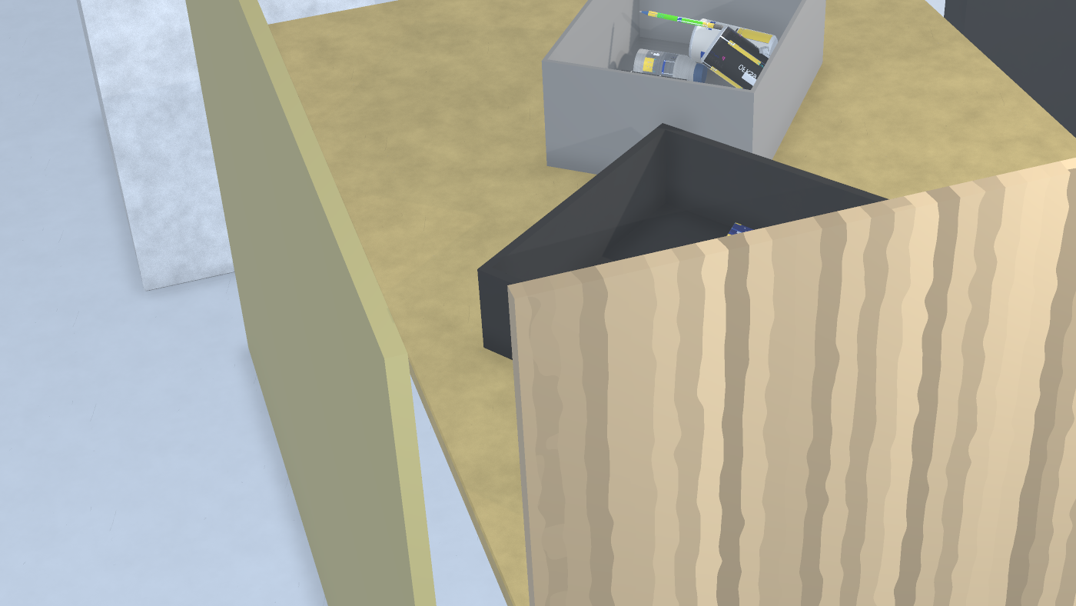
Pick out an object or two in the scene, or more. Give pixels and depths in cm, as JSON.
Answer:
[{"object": "pen", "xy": [683, 19], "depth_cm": 265.7}]

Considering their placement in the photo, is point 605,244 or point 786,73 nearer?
point 605,244

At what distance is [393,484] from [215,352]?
1.753 metres

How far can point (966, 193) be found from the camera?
5.169 ft

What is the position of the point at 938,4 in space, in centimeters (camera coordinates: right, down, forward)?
(94.9, -70.6, 424.8)

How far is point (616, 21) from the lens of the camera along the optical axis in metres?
2.712

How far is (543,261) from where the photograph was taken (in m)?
2.248

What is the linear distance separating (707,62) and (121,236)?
1496 mm

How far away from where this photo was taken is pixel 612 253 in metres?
2.368

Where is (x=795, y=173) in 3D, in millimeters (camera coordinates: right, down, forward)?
(328, -165, 2288)

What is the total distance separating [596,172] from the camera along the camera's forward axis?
2.527 m

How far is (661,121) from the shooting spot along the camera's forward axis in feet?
7.993

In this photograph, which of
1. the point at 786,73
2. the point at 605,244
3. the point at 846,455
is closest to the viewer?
the point at 846,455

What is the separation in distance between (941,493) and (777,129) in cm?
86.6

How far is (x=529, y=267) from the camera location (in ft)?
7.296

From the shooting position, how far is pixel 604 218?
233.6 centimetres

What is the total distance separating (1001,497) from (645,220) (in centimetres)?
75.4

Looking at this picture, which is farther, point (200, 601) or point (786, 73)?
point (200, 601)
